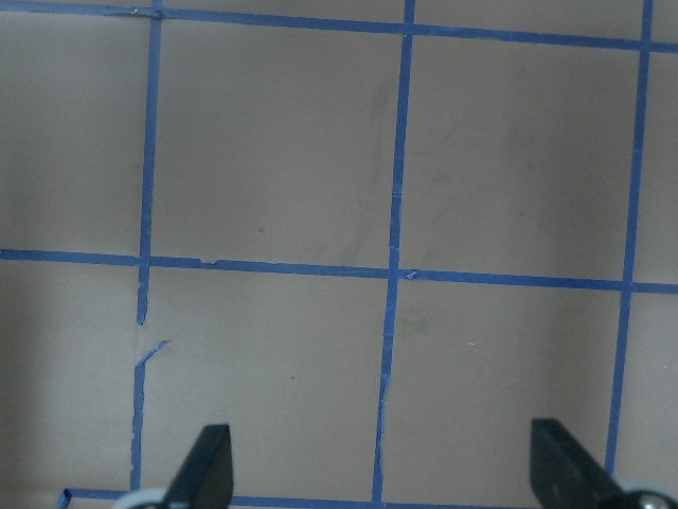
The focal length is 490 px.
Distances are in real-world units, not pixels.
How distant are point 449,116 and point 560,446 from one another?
39.6 centimetres

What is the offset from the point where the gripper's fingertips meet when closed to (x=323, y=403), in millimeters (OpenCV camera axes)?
(-29, 88, 328)

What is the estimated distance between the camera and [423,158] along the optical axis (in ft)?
1.562

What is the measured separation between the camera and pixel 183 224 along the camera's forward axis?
1.557ft

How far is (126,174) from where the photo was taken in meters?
0.470

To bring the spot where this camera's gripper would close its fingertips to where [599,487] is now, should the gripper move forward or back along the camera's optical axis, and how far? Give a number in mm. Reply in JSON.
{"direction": "back", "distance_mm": 51}

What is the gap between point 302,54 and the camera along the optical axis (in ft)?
1.531

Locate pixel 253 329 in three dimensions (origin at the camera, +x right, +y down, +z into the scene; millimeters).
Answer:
(-85, 72, 482)

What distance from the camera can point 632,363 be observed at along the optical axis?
0.493 m

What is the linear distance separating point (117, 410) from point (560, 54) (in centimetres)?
55.3

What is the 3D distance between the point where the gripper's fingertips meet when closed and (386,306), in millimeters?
326

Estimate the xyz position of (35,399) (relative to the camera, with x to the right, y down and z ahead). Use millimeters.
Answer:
(-299, 140, 481)

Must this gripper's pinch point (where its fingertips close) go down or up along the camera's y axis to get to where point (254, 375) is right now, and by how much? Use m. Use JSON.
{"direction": "down", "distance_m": 0.060}

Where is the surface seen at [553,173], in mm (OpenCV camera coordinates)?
(208, -81, 480)

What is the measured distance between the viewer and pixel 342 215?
47.8cm

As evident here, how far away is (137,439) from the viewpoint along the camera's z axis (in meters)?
0.485

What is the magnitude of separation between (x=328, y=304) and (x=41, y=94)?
1.108ft

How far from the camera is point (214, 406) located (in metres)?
0.486

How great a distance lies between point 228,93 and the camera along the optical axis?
0.468 m

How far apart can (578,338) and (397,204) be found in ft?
0.741

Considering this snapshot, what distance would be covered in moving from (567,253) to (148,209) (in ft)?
1.345

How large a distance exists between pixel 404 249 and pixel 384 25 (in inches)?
8.42
